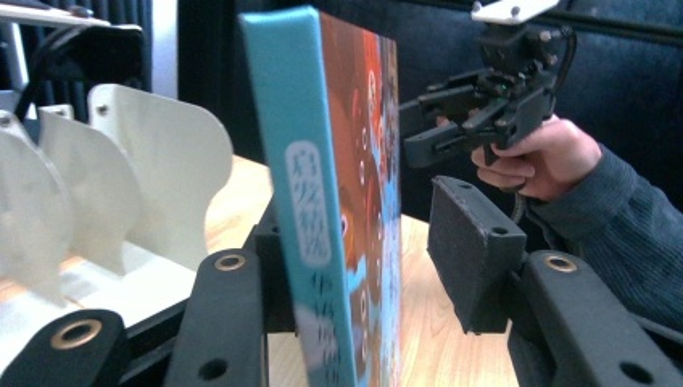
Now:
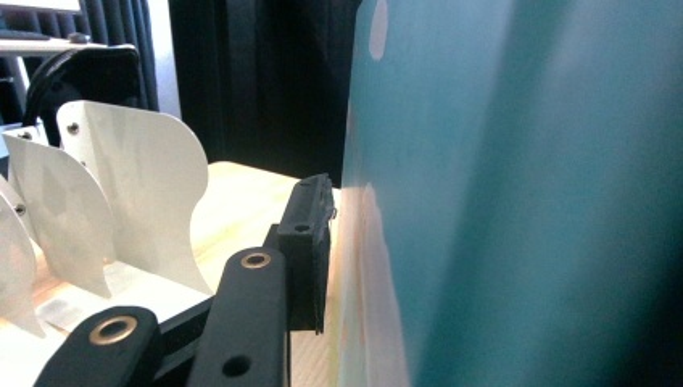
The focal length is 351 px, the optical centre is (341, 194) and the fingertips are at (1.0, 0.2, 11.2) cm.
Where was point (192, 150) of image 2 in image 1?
[217, 141]
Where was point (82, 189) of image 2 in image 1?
[106, 168]
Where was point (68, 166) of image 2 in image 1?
[97, 145]
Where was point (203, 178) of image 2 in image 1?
[226, 168]
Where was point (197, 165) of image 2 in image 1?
[220, 155]
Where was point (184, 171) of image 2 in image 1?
[205, 160]
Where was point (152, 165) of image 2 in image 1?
[171, 150]
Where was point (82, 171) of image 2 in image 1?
[116, 152]
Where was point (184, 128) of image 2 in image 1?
[212, 119]
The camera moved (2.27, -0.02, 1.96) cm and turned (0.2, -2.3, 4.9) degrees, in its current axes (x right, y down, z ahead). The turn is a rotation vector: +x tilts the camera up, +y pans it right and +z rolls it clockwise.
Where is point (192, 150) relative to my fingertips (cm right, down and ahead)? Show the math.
Match in image 1: (217, 141)
Lens distortion: small
With the camera's turn undone = (217, 141) rotated by (-0.2, 2.3, -4.9) degrees = (229, 153)
Shift in x = 229 − 192 = 37 px
Pixels from centre = 229 − 341 = -112 px
Depth = (focal length × move right − pixels from centre × move ahead) / shift = (351 × 2.27 − (-112) × 1.96) / 37 = (796.77 − (-219.52)) / 37 = 1016.29 / 37 = 27.5 cm
Right of the camera = (x − centre x) × depth / focal length = (192 − 341) × 27.5 / 351 = -11.7 cm
Down from the camera = (y − centre y) × depth / focal length = (150 − 194) × 27.5 / 351 = -3.4 cm
Offset = (right, down, depth) − fingertips = (-11.7, -3.4, 27.5) − (1.0, 0.2, 11.2) = (-12.7, -3.6, 16.3) cm
Is that point where the fingertips would close? no
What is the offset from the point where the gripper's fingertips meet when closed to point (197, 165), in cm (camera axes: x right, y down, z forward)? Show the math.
Match in image 1: (220, 155)
Lens distortion: small
With the camera's turn undone = (220, 155) rotated by (-0.2, 2.3, -4.9) degrees = (233, 166)
Shift in x = 233 − 197 = 36 px
Pixels from centre = 233 − 341 = -108 px
Depth = (focal length × move right − pixels from centre × move ahead) / shift = (351 × 2.27 − (-108) × 1.96) / 36 = (796.77 − (-211.68)) / 36 = 1008.45 / 36 = 28.0 cm
Right of the camera = (x − centre x) × depth / focal length = (197 − 341) × 28.0 / 351 = -11.5 cm
Down from the camera = (y − centre y) × depth / focal length = (165 − 194) × 28.0 / 351 = -2.3 cm
Offset = (right, down, depth) − fingertips = (-11.5, -2.3, 28.0) − (1.0, 0.2, 11.2) = (-12.5, -2.5, 16.8) cm
Is that point where the fingertips would close? no
